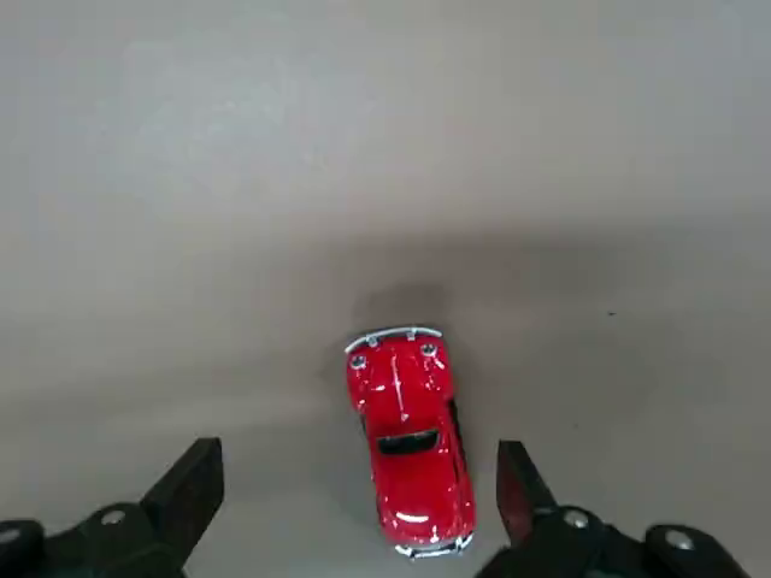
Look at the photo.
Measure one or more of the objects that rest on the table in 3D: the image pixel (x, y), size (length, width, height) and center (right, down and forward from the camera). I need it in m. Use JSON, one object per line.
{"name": "red toy car", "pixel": [399, 381], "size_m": [0.108, 0.043, 0.033], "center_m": [0.014, 0.071, 0.211]}

